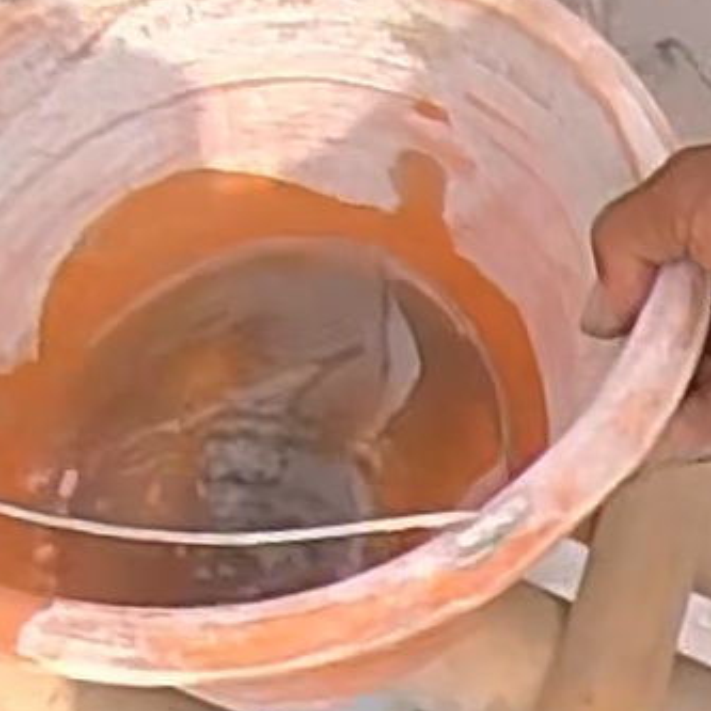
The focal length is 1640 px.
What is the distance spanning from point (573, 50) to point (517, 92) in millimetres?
33

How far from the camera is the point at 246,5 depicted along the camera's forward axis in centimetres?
54.5

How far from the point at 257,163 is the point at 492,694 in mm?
215

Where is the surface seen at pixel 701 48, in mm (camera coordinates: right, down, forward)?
(191, -170, 892)

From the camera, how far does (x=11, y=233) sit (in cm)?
56.2

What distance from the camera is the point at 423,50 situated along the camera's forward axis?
54.1 cm

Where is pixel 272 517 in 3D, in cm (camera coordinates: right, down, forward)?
(-2.9, 5.7, 58.6)

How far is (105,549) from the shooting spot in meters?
0.562

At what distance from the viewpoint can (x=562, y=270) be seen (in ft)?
1.749

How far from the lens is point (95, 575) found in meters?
0.560

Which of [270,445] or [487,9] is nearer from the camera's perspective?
[487,9]

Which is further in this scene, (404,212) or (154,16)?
(404,212)

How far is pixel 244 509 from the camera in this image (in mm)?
585

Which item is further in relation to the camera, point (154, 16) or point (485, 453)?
point (485, 453)

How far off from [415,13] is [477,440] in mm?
163

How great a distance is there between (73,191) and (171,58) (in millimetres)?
57

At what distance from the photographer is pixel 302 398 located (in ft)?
1.959

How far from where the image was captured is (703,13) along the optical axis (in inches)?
34.24

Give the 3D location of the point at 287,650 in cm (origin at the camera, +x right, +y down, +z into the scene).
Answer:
(-1.6, 7.1, 40.1)

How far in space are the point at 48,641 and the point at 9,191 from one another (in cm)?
19.4

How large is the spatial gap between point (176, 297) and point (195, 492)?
73 millimetres
